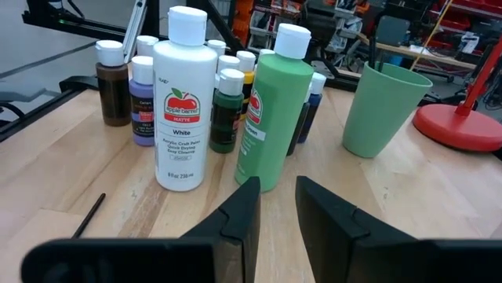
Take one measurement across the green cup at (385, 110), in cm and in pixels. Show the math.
Real size ≈ 13.1 cm
Endpoints: (371, 157), (400, 67)
Size in pixels = √((400 - 371)² + (157 - 67)²) = 95 px
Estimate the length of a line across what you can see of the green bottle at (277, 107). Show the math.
Real size ≈ 4.6 cm
Endpoints: (250, 99), (298, 114)
Size in pixels = √((298 - 250)² + (114 - 99)²) = 50 px
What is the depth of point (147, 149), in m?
0.30
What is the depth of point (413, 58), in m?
1.94
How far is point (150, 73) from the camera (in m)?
0.26
